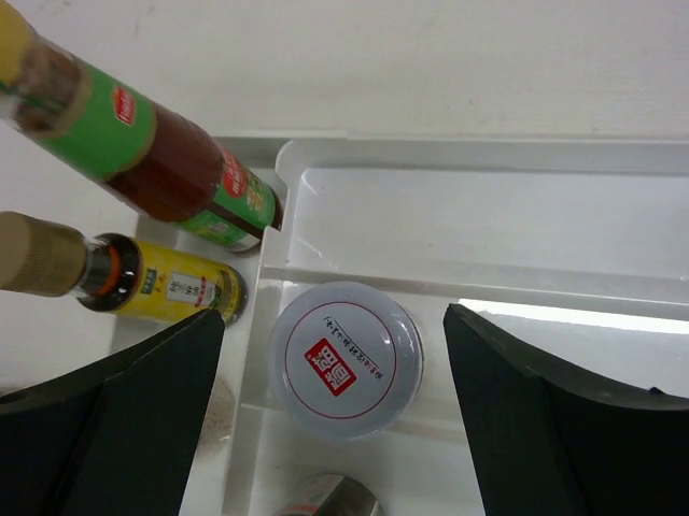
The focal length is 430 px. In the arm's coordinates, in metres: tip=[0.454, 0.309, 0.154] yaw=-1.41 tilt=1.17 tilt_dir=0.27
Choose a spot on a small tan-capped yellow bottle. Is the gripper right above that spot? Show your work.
Small tan-capped yellow bottle: pixel (118, 274)
Where the gripper would land: (345, 322)
Offset right in the image ~ -0.098 m
Offset up in the image ~ 0.024 m
Image right, in the arm's axes = (cos(yaw), sin(yaw)) = (cos(-1.41), sin(-1.41)) = (0.160, -0.987)
Image up, in the arm's axes = (-sin(yaw), cos(yaw)) = (0.987, 0.160)
Move = offset right * image right + offset up * image up = -0.098 * (0.160, -0.987) + 0.024 * (0.987, 0.160) = (0.008, 0.101) m
New position = tip + move = (0.454, 0.309) + (0.008, 0.101) = (0.462, 0.410) m
Length of the move = sqrt(0.008**2 + 0.101**2) = 0.101 m
Lined up (within 0.02 m)? 0.101 >= 0.02, so no
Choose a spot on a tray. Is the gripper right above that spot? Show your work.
Tray: pixel (556, 239)
Where the gripper would land: (345, 322)
Offset right in the image ~ 0.101 m
Offset up in the image ~ 0.056 m
Image right, in the arm's axes = (cos(yaw), sin(yaw)) = (cos(-1.41), sin(-1.41)) = (0.160, -0.987)
Image up, in the arm's axes = (-sin(yaw), cos(yaw)) = (0.987, 0.160)
Move = offset right * image right + offset up * image up = 0.101 * (0.160, -0.987) + 0.056 * (0.987, 0.160) = (0.071, -0.091) m
New position = tip + move = (0.454, 0.309) + (0.071, -0.091) = (0.525, 0.218) m
Length of the move = sqrt(0.071**2 + (-0.091)**2) = 0.115 m
Lined up (within 0.02 m)? 0.115 >= 0.02, so no
